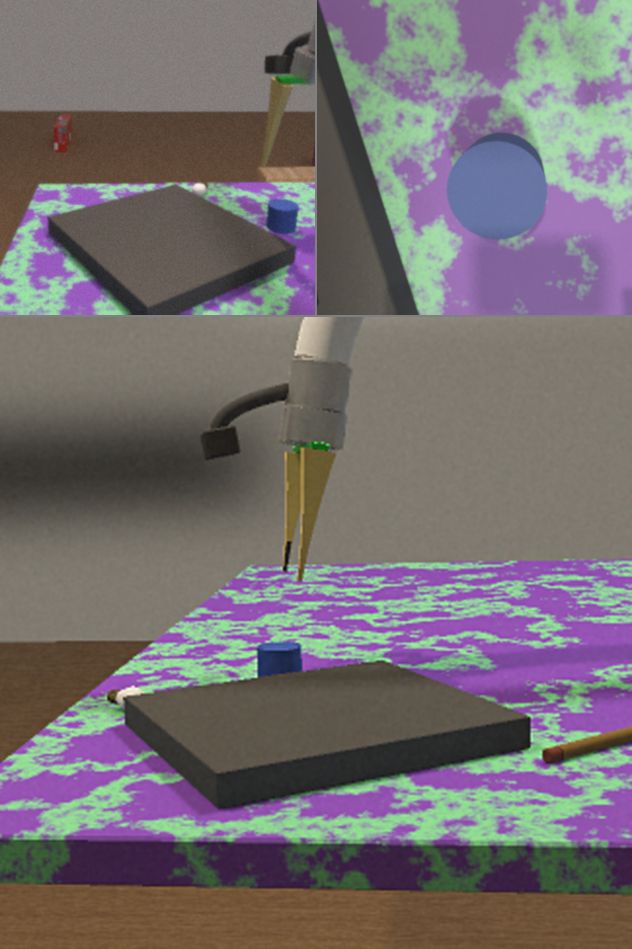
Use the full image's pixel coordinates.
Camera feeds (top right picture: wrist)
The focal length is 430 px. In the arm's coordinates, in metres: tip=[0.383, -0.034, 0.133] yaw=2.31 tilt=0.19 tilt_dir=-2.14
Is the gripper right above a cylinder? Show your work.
Cylinder: pixel (498, 186)
Spot straight below the gripper: (511, 226)
Offset right in the picture ≈ -0.006 m
Offset up in the picture ≈ 0.016 m
Picture right, in the arm's axes = (cos(yaw), sin(yaw)) = (cos(2.31), sin(2.31)) = (-0.674, 0.739)
Picture up, in the arm's axes = (-sin(yaw), cos(yaw)) = (-0.739, -0.674)
Move = offset right * picture right + offset up * picture up = -0.006 * (-0.674, 0.739) + 0.016 * (-0.739, -0.674) = (-0.008, -0.015) m
Target = tip + move = (0.383, -0.034) + (-0.008, -0.015) = (0.375, -0.049) m
Length of the move = sqrt((-0.008)^2 + (-0.015)^2) = 0.017 m
Lined up (within 0.02 m)? 0.017 < 0.02, so yes
